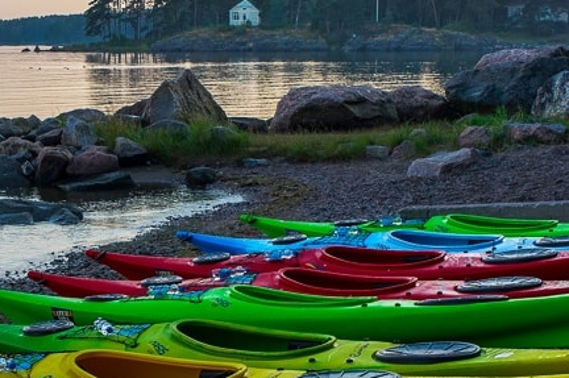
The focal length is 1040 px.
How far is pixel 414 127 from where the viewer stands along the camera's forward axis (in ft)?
78.5

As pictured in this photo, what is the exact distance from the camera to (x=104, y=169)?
70.6 ft

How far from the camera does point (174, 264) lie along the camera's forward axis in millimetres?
10117

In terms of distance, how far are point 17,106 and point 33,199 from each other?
2450 cm

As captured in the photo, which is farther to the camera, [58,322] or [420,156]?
[420,156]

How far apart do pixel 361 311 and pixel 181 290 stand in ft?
5.38

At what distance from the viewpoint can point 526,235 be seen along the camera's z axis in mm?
9873

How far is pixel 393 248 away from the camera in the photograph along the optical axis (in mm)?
9917

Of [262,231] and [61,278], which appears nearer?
[61,278]

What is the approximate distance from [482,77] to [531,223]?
17607mm

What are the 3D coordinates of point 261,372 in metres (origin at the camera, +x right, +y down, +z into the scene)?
(-0.13, 1.02, 5.81)

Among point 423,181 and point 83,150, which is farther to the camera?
point 83,150

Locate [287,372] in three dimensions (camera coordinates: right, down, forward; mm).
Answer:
(14, 1002, 5726)

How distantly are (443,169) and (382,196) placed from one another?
1348 millimetres

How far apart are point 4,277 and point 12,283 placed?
2.34 ft

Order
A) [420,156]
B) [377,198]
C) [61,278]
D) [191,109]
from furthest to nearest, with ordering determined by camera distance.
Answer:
[191,109]
[420,156]
[377,198]
[61,278]

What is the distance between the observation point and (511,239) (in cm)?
961

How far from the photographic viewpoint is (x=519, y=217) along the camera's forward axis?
1167 cm

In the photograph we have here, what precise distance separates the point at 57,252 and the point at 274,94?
32.2 metres

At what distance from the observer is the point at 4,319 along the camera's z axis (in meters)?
10.0

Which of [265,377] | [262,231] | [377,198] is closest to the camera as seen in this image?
[265,377]

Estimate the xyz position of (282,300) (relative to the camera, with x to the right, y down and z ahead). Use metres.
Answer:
(-0.02, 0.84, 7.85)

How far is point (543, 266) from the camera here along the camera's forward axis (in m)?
8.67
